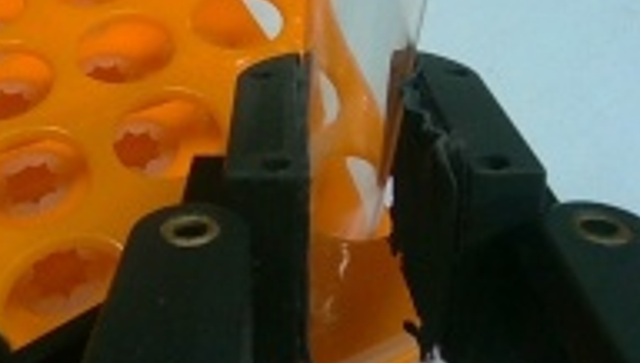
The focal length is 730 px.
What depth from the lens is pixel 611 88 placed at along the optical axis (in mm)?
209

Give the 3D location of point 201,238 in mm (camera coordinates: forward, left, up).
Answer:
(71, 12, -5)

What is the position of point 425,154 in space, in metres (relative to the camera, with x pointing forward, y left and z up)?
(0.085, -0.012, 0.003)

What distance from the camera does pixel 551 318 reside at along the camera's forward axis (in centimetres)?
7.1

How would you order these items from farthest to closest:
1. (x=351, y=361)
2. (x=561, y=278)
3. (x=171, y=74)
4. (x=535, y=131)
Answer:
1. (x=535, y=131)
2. (x=171, y=74)
3. (x=351, y=361)
4. (x=561, y=278)

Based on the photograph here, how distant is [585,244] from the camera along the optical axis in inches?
2.80

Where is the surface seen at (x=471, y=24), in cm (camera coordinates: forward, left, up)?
(22.0, -4.6, 4.8)

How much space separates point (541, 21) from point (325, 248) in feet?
0.510

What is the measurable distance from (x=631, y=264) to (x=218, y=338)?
0.038 meters

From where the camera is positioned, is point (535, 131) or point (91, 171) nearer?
point (91, 171)

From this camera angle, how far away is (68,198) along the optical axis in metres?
0.116

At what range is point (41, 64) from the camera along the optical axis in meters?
0.128

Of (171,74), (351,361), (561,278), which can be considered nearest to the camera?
(561,278)

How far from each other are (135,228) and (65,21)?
7.7 cm

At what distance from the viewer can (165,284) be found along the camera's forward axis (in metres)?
0.065

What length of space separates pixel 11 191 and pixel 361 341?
61 millimetres

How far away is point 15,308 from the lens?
0.324ft

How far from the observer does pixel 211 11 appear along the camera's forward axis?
0.465 ft

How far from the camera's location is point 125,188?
4.46 inches

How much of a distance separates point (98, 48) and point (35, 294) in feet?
0.164

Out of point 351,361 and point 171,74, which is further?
point 171,74

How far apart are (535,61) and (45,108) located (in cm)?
14.5

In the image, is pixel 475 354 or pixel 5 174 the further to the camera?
pixel 5 174
